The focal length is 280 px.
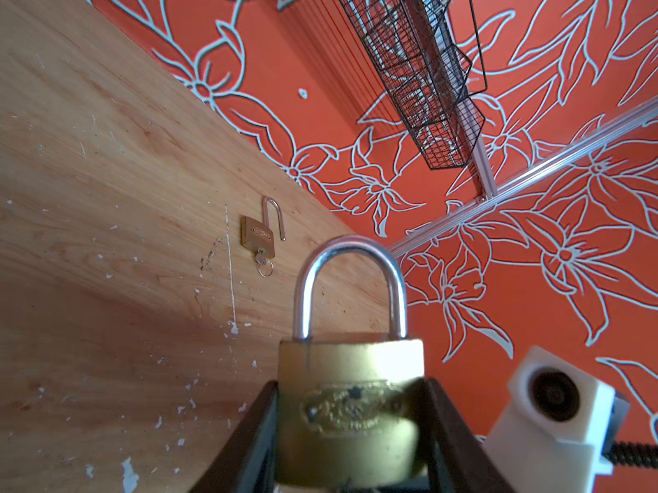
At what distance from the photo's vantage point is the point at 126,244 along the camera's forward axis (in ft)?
0.909

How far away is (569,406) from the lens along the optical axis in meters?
0.122

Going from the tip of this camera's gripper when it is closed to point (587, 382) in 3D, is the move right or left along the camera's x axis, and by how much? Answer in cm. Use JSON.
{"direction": "right", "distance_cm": 11.0}

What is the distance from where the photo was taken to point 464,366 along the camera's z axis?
71.4 centimetres

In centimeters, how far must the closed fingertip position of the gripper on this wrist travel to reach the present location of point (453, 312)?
78.1

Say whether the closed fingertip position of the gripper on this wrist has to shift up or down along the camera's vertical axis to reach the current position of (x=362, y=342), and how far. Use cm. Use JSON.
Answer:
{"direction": "up", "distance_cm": 2.0}

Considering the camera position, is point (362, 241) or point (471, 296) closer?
point (362, 241)

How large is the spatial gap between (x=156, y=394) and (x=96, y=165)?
0.211 metres

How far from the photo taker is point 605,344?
0.559 m

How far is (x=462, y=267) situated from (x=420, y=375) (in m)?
0.813

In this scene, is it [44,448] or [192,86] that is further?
[192,86]

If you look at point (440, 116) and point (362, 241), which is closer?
point (362, 241)

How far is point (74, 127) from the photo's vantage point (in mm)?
286

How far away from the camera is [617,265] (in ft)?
1.942

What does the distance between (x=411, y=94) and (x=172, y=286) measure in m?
0.511

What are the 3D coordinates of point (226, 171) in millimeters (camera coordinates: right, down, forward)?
(-161, -113, 452)

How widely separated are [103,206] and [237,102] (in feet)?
1.091

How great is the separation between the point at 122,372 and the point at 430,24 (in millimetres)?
582

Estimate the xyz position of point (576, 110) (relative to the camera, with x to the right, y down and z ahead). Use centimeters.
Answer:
(61.9, -31.7, 63.4)

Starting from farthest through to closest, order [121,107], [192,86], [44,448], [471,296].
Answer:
[471,296]
[192,86]
[121,107]
[44,448]

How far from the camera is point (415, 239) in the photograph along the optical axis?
92.5 centimetres

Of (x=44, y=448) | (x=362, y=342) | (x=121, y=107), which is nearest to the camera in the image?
(x=362, y=342)

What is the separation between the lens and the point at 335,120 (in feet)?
1.899

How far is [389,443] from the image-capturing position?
0.272 ft

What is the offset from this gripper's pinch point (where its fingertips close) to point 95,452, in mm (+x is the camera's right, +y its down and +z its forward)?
(-160, 80, 105)

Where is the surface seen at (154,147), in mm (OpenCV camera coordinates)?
(-214, -115, 354)

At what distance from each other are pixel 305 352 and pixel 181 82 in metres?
0.516
